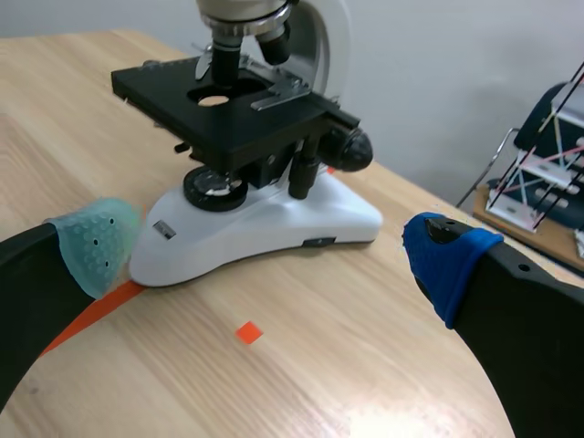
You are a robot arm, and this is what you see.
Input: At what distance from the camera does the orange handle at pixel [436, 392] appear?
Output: No orange handle in view, so I can't say.
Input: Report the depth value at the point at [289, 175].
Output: Approximately 0.372 meters.
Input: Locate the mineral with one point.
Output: The camera can't see the mineral from here.
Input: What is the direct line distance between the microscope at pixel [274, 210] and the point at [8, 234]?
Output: Just about 0.279 meters.
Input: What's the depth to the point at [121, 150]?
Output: It's about 0.511 meters away.
